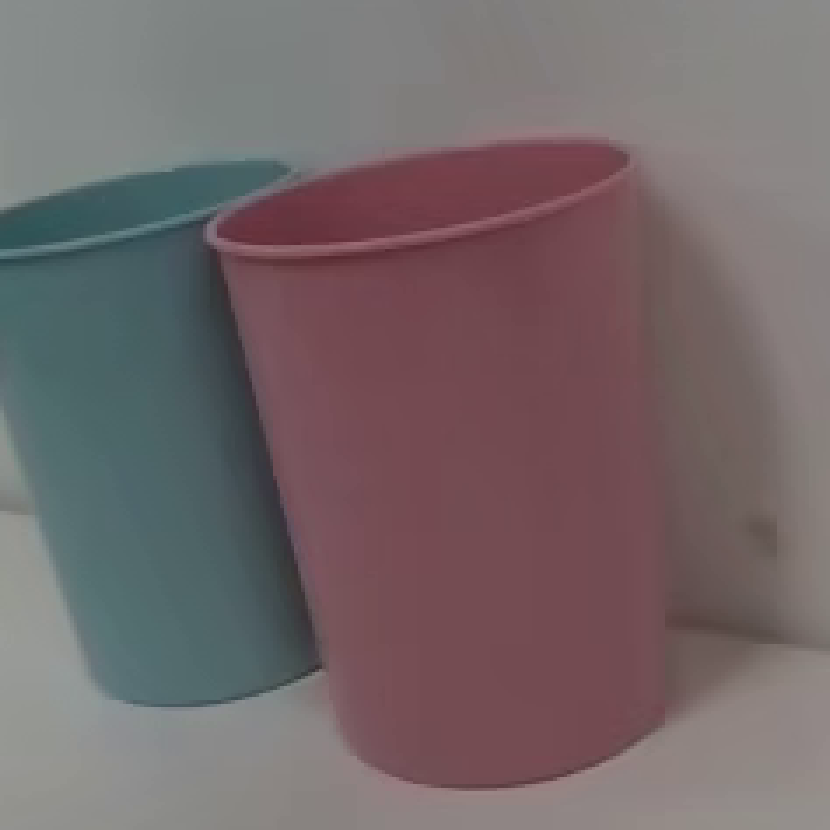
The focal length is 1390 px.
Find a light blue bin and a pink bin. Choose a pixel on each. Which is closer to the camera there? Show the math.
Light blue bin: pixel (113, 358), depth ~ 57.6 cm
Pink bin: pixel (457, 411), depth ~ 47.6 cm
Depths: 47.6 < 57.6
Answer: pink bin
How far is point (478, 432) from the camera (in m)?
0.480
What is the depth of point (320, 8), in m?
0.607
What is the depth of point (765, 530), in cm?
58.1
